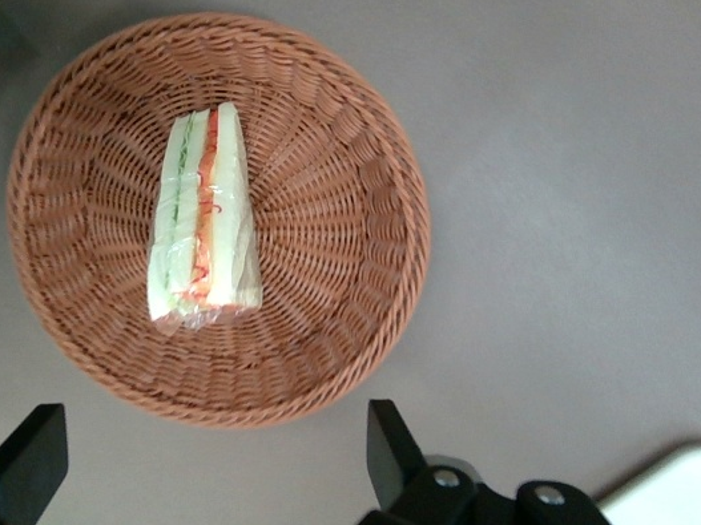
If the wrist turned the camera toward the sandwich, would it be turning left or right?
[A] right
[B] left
[B]
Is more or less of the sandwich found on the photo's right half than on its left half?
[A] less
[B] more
[A]
